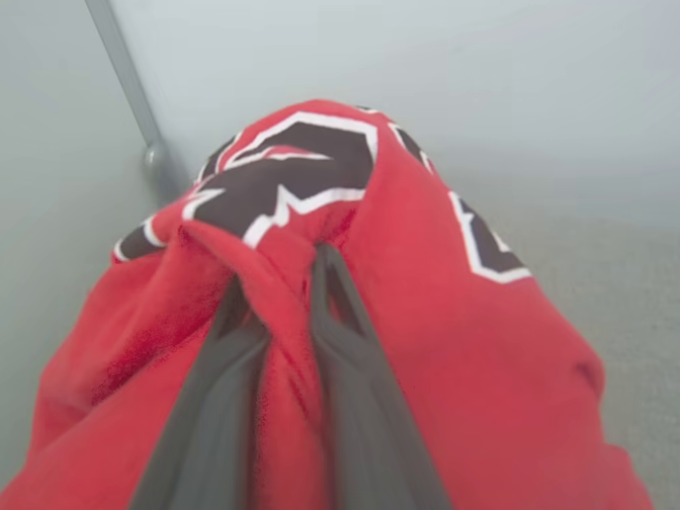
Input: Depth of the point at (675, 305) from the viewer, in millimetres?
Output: approximately 330 mm
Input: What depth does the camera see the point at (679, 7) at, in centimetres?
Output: approximately 35.9 cm
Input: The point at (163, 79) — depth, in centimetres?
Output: approximately 54.8 cm
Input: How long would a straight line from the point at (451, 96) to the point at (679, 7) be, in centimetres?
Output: approximately 18.5 cm
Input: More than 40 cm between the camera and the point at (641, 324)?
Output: no
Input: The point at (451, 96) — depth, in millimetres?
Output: approximately 472 mm
